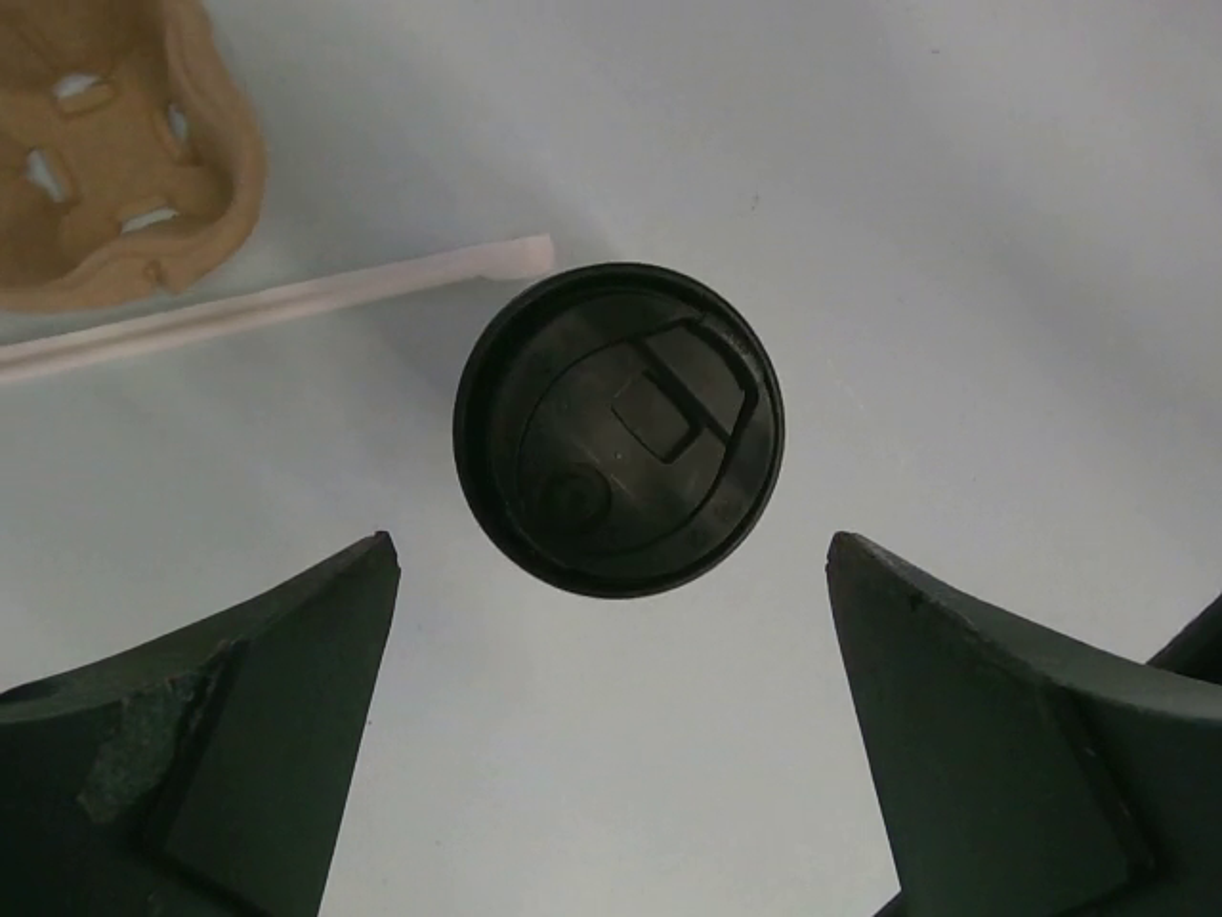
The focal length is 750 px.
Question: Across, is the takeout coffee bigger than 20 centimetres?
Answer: No.

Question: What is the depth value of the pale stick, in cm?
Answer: 26.1 centimetres.

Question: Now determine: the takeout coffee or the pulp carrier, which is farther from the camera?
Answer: The pulp carrier.

